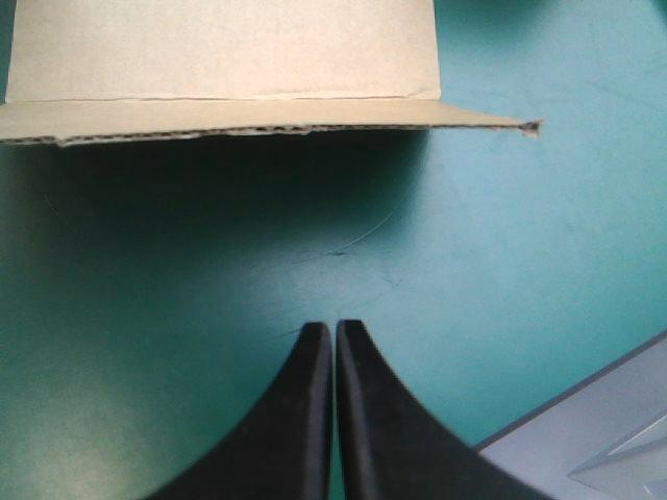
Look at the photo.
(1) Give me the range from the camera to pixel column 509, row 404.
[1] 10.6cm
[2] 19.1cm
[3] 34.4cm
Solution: 2
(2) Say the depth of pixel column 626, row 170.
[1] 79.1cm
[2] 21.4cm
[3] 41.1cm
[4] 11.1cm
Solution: 2
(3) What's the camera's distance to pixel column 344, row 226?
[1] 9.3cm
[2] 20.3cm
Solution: 2
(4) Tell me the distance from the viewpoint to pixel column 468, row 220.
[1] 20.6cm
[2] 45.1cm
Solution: 1
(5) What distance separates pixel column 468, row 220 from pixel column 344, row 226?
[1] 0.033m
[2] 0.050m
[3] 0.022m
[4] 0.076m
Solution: 2
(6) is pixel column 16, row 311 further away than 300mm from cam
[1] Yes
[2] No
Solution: 2
